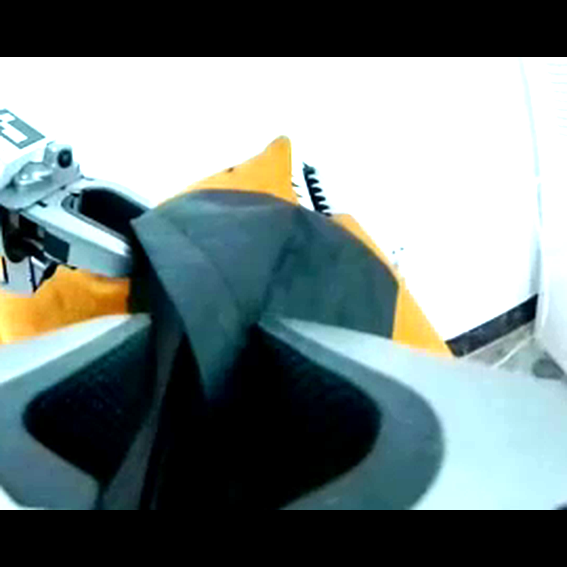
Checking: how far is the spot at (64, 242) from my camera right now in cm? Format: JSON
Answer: {"result_cm": 20.0}
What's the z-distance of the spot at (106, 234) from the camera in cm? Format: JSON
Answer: {"result_cm": 21.2}
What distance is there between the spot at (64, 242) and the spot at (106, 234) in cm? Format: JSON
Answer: {"result_cm": 3.3}
